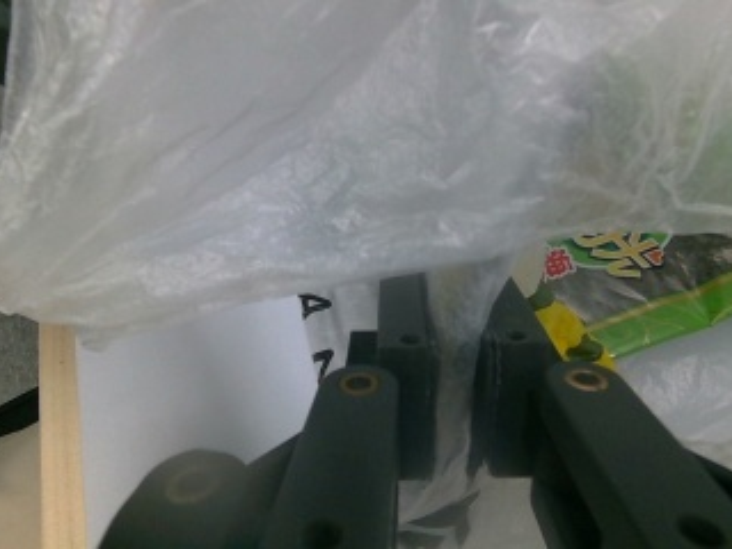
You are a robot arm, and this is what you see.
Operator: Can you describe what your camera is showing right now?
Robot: My dark gripper fingers are closed around part of a crumpled translucent plastic bag, above a white surface with a wooden edge on the left and a colorful printed packet on the right.
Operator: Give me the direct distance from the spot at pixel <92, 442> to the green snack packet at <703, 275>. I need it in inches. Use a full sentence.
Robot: The real-world distance between the spot at pixel <92, 442> and the green snack packet at <703, 275> is approximately 9.0 in.
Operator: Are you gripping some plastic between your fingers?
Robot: Yes, there is translucent plastic pinched between my gripper fingers.
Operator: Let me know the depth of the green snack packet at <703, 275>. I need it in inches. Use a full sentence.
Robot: In camera coordinates, the green snack packet at <703, 275> has a depth of 5.8 in.
